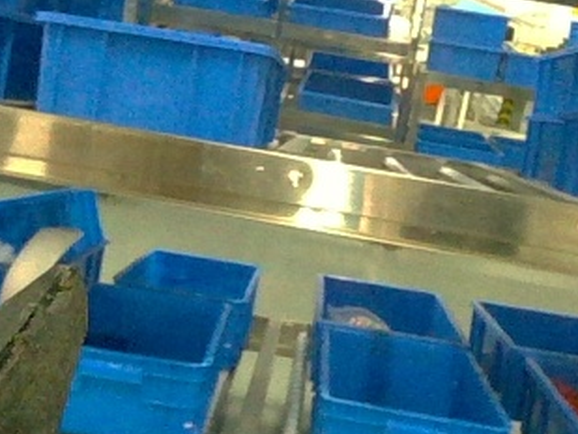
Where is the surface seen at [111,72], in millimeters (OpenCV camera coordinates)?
(-267, -220, 1120)

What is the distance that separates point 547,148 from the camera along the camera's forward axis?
1.608m

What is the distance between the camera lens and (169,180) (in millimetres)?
1135

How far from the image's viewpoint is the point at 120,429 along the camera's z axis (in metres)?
1.337

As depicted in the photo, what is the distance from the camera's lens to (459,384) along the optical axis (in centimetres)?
167.7

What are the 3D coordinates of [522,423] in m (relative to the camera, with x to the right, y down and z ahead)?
(0.516, 0.453, 1.678)

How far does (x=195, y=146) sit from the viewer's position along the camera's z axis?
3.674ft

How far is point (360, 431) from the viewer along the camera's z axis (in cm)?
128.4

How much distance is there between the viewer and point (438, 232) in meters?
1.141

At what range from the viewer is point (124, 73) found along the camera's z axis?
1119 millimetres

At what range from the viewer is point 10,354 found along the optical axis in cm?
8.1

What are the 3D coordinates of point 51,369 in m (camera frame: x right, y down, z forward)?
(-0.028, 0.018, 0.090)
